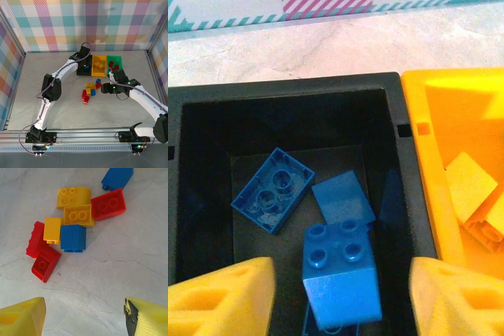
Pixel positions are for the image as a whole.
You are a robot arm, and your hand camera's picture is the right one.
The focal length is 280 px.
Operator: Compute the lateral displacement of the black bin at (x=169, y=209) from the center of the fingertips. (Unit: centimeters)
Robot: left 7.4 cm
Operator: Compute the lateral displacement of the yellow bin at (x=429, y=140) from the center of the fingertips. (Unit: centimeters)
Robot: right 4.3 cm
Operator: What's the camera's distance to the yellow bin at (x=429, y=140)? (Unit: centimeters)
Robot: 13.5 cm
